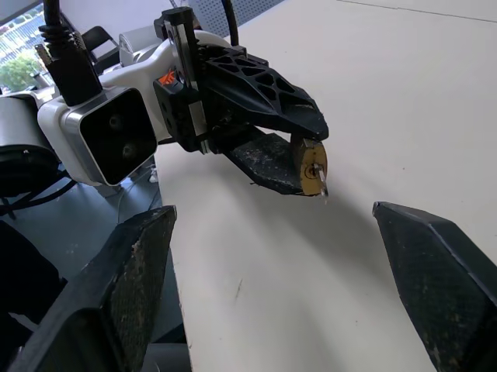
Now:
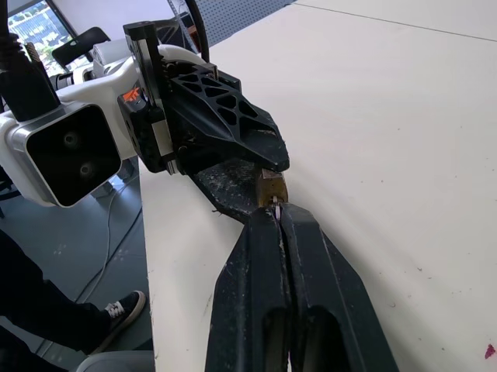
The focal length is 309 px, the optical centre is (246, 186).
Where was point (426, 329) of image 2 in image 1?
hidden
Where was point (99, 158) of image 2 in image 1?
[140, 140]
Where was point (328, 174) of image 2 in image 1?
[350, 155]
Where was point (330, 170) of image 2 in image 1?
[352, 151]
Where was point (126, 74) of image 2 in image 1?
[160, 59]
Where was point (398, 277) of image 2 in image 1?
hidden
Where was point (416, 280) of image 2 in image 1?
hidden
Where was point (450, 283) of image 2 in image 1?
hidden
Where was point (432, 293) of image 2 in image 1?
hidden
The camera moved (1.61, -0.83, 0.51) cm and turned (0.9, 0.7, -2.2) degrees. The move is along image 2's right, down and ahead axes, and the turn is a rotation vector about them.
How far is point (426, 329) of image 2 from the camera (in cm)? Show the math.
Match in image 1: hidden, so can't triangulate
Depth ≈ 14.3 cm
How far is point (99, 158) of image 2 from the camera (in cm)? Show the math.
Match in image 1: (140, 140)
Lens distortion: small
Corrected for the turn = (140, 140) rotated by (-0.9, -0.7, 2.2) degrees = (138, 141)
Parallax in x = 138 − 99 = 39 px
Pixels from centre = 138 − 246 = -108 px
Depth = (focal length × move right − pixels from centre × move ahead) / parallax = (309 × 1.61 − (-108) × 0.51) / 39 = (497.49 − (-55.08)) / 39 = 552.57 / 39 = 14.2 cm
